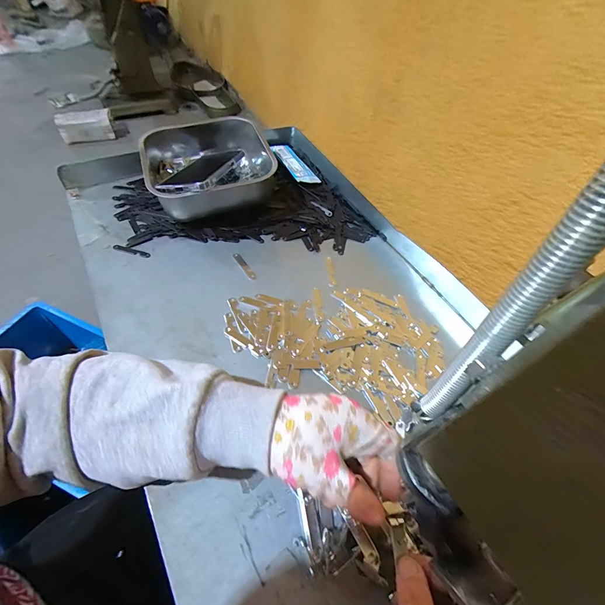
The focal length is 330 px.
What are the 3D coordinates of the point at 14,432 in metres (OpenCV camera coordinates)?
(-0.205, 0.093, 0.238)

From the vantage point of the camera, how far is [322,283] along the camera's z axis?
1.433 feet

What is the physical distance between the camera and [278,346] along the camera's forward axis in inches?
14.72

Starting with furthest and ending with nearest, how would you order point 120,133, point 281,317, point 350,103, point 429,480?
point 120,133 → point 350,103 → point 281,317 → point 429,480

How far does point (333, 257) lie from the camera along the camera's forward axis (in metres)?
0.474

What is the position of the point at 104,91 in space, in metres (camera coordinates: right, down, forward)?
(-1.159, -1.230, 1.945)

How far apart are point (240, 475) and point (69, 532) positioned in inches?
11.17

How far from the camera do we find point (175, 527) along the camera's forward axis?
26.8 centimetres

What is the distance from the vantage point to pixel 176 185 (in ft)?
1.392

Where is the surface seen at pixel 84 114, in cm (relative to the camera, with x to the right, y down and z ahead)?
(-120.7, -104.2, 184.2)

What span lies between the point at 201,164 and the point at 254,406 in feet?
1.497

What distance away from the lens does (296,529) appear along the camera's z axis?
0.904ft

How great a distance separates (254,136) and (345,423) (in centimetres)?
48.3

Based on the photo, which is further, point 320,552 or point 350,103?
point 350,103

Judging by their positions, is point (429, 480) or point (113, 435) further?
point (113, 435)

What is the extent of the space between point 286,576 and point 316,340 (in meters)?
0.213

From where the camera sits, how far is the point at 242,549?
263mm

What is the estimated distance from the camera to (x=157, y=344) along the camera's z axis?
365 mm

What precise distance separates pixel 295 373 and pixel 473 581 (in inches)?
8.99

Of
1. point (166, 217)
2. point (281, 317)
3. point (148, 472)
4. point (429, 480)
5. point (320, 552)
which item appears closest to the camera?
point (429, 480)

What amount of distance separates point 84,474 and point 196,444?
3.82 inches

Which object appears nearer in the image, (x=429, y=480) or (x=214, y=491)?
(x=429, y=480)

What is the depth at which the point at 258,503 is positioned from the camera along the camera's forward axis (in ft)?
0.930
